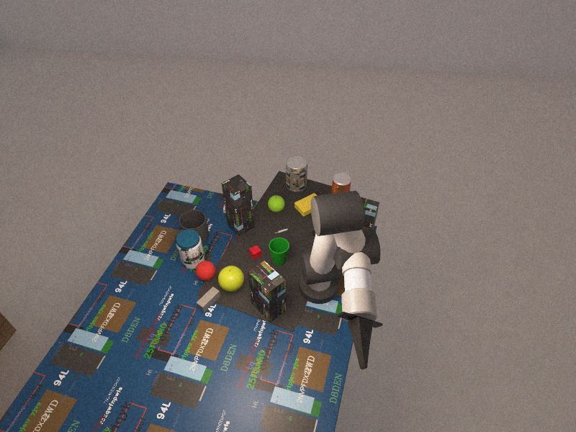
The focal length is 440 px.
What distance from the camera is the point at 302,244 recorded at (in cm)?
151.9

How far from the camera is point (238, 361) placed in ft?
4.047

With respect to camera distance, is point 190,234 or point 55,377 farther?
point 190,234

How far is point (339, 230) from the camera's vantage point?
3.278 ft

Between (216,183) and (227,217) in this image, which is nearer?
(227,217)

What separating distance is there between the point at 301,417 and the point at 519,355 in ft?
4.805

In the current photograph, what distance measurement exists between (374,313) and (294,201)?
722 mm

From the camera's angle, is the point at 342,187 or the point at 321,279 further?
the point at 342,187

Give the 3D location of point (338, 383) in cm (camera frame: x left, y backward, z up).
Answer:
(-13.5, -119.1, -45.2)

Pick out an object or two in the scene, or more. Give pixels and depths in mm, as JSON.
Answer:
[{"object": "block", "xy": [208, 299], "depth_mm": 1333}, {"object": "box", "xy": [267, 291], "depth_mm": 1197}, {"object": "jar", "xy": [296, 173], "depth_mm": 1622}, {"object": "cup", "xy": [279, 247], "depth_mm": 1460}]

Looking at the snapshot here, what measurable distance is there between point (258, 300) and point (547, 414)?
1.509m

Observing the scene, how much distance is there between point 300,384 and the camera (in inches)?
46.78

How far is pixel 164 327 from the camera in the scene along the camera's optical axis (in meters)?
1.305

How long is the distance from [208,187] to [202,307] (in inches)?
66.09

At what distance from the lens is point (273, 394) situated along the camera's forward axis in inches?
46.05

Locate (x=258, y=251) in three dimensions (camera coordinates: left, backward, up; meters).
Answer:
(0.099, -1.460, -0.118)

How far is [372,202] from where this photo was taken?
142.5 cm

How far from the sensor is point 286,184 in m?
1.703
